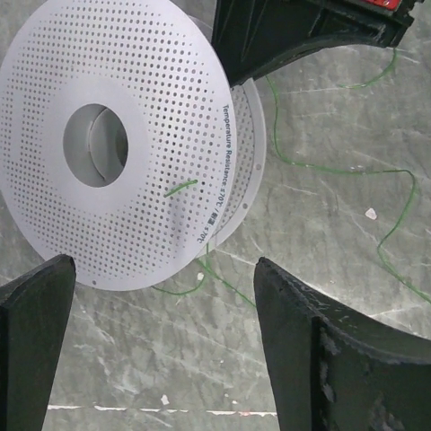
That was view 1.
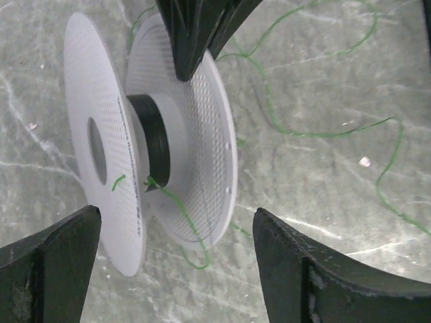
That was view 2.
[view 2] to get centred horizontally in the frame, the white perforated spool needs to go right.
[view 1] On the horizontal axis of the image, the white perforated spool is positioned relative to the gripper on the left.
